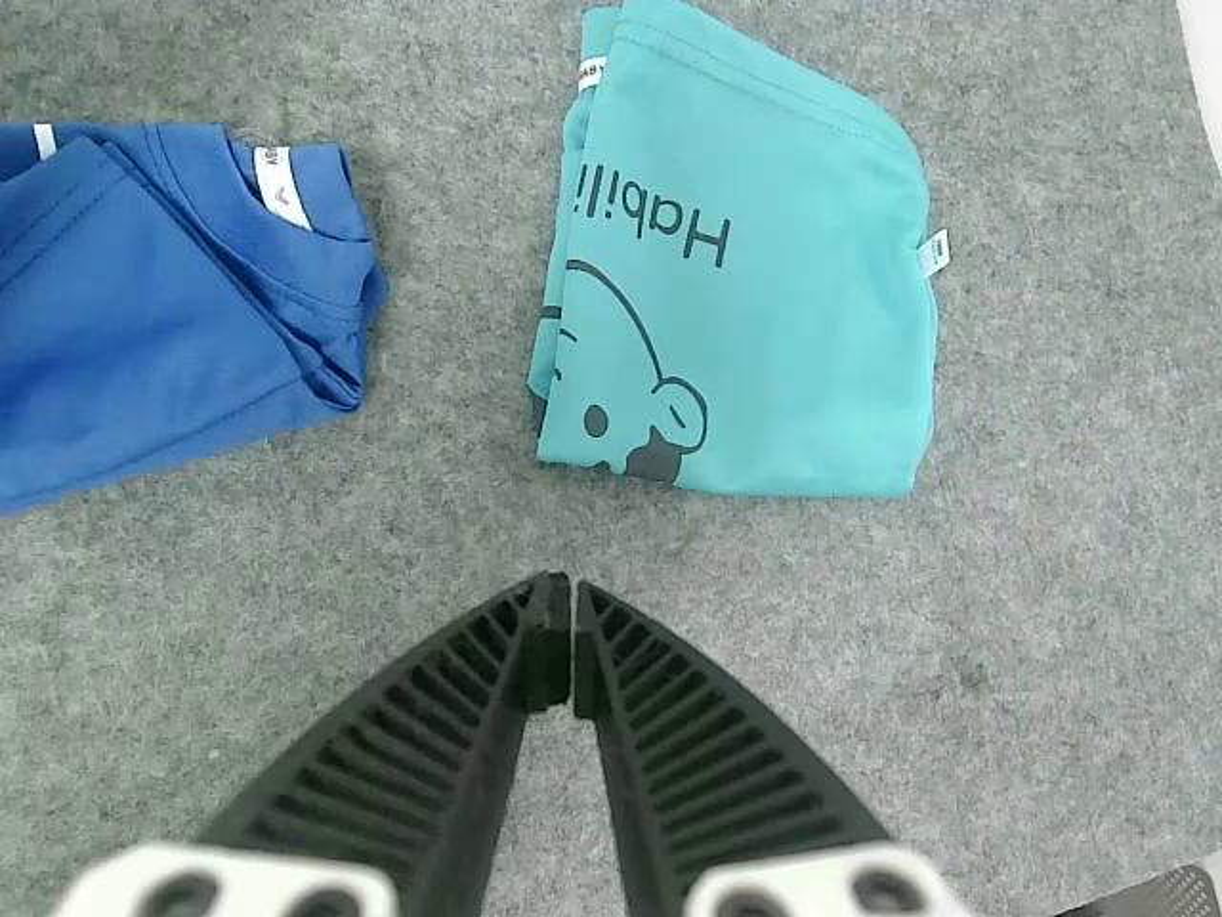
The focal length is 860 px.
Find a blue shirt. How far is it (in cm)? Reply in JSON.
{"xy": [136, 308], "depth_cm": 25.8}
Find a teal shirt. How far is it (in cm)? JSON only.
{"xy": [745, 287], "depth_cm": 32.4}
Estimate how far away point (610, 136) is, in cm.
30.5
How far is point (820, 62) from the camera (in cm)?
36.6
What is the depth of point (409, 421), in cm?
29.9
